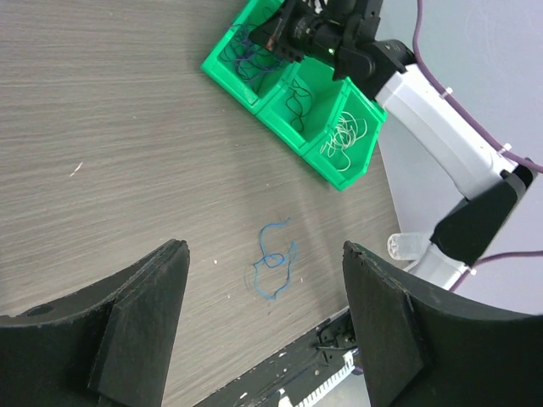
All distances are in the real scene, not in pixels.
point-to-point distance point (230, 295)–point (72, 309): 492 mm
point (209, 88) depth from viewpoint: 572 mm
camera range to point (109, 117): 469 mm
